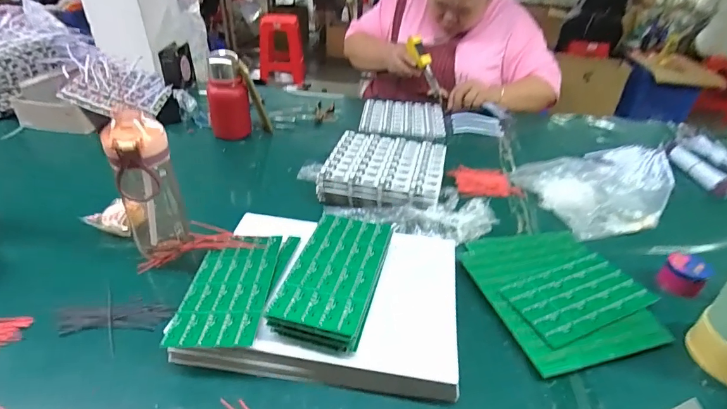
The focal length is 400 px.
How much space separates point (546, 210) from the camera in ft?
2.403

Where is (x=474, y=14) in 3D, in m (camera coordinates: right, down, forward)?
(0.297, -0.511, 1.084)

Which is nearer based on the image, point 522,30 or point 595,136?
point 595,136

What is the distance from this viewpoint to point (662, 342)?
1.641ft

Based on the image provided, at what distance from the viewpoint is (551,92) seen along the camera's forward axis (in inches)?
42.61

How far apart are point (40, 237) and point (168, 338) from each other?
364 millimetres

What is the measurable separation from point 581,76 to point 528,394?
244.9 cm

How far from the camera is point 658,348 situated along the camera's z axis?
49.4 cm

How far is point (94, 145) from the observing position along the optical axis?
879 mm

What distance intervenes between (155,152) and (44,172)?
0.467 metres

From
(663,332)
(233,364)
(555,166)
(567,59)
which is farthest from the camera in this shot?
(567,59)

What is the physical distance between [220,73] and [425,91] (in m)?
0.578

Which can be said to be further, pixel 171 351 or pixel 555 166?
pixel 555 166

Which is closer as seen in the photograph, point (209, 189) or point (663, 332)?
point (663, 332)

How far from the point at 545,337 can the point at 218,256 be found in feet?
1.429

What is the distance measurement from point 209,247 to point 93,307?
0.158 m

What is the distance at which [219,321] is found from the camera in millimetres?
458

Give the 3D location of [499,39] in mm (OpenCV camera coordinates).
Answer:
(384, -464, 1136)

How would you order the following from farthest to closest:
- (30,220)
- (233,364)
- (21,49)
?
(21,49), (30,220), (233,364)

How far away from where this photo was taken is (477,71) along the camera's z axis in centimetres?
117.0

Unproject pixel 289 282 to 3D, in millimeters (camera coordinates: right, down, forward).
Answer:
(-87, 92, 474)

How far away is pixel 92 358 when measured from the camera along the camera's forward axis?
1.536 feet

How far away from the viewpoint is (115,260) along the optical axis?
60.6cm
